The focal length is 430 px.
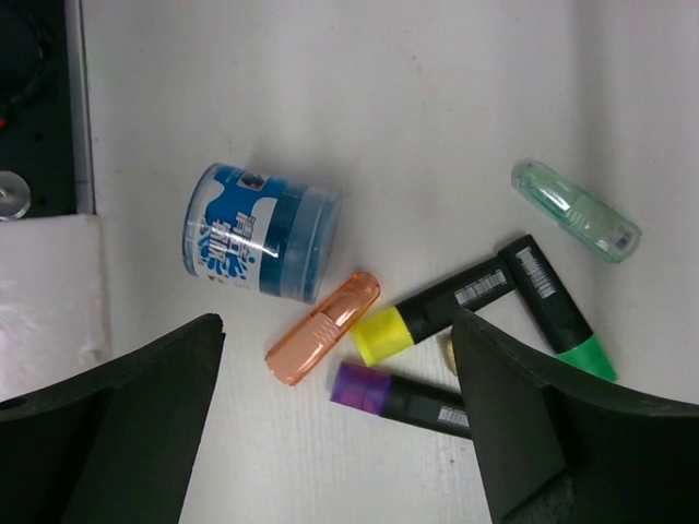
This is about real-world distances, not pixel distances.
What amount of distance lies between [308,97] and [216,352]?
0.19 meters

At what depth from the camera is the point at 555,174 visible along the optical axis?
0.873 feet

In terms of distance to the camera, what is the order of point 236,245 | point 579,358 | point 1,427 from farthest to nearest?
point 579,358, point 236,245, point 1,427

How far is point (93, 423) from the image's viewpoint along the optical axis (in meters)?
0.07

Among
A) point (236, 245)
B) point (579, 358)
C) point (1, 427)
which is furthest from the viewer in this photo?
point (579, 358)

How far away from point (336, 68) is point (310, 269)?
0.456ft

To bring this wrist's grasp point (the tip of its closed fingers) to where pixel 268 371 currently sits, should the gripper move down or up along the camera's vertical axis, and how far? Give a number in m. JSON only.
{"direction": "down", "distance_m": 0.048}

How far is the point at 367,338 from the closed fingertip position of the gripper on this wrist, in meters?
0.12

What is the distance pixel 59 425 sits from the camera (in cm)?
6.6

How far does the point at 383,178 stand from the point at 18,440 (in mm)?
238

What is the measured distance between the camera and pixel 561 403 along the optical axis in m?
0.07

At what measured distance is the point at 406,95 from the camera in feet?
0.90

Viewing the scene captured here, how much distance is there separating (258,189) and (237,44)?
0.392 feet

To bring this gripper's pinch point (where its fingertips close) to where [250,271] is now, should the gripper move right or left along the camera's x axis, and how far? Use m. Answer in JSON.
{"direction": "left", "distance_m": 0.045}

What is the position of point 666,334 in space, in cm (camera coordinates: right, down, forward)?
(20.3, 4.5, 27.5)

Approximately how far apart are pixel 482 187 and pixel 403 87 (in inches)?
3.17

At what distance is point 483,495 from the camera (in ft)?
0.90

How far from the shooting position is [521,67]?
273mm

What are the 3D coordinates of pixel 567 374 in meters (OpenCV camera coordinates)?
(0.044, 0.022, 0.087)

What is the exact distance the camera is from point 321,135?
27.3 cm

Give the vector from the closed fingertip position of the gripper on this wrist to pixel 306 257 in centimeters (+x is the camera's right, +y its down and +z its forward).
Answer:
(-1.7, -2.3, 6.5)

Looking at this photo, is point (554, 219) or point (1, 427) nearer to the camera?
point (1, 427)

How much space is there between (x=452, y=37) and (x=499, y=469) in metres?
0.26

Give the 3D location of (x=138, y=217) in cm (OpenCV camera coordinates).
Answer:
(-13.5, -3.0, 27.2)

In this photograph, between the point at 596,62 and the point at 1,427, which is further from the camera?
the point at 596,62

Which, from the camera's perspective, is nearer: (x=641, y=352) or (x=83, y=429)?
(x=83, y=429)

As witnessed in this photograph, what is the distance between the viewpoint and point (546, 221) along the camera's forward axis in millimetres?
274
